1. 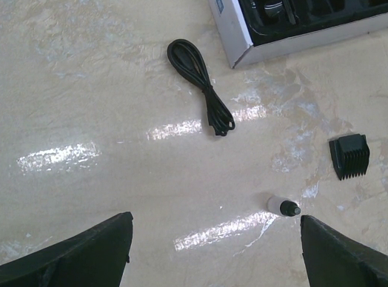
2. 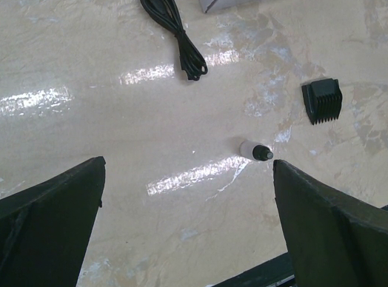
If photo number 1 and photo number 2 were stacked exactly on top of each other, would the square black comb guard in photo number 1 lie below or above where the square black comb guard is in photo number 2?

below

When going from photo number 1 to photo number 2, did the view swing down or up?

down

